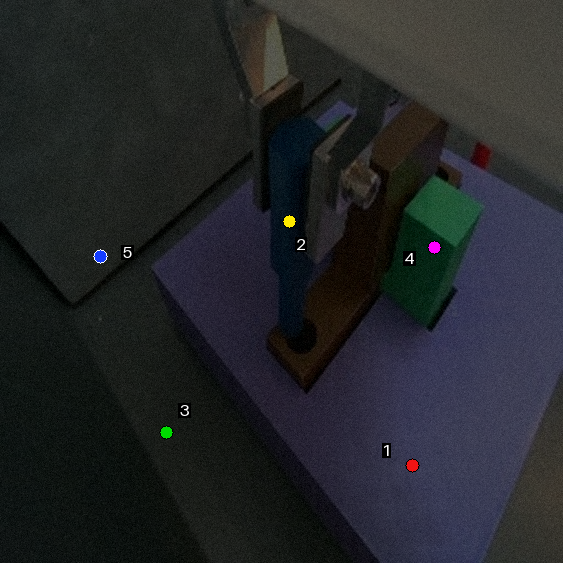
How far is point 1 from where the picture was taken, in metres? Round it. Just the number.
0.17
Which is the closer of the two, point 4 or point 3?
point 4
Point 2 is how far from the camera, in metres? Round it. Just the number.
0.14
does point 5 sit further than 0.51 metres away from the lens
No.
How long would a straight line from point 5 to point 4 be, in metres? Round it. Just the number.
0.28
